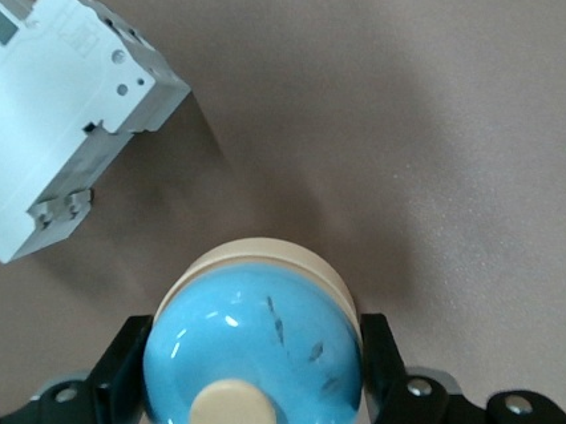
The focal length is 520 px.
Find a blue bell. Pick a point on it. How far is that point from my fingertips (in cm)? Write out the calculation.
Where the fingertips would meet: at (256, 335), depth ~ 16.4 cm
Blue bell: at (250, 366), depth ~ 12.0 cm
Ahead = object depth - fingertip depth = 12.0 - 16.4 = -4.4 cm
Right of the fingertips ~ 0.2 cm
Down from the fingertips ~ -0.9 cm
Straight-line distance = sqrt(ahead**2 + right**2 + down**2) = sqrt((-4.4)**2 + 0.2**2 + (-0.9)**2) = 4.5 cm
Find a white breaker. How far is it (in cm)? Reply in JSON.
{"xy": [23, 112], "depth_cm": 14.8}
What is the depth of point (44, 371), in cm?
18.9
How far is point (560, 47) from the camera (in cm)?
16.6
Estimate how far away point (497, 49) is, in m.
0.17
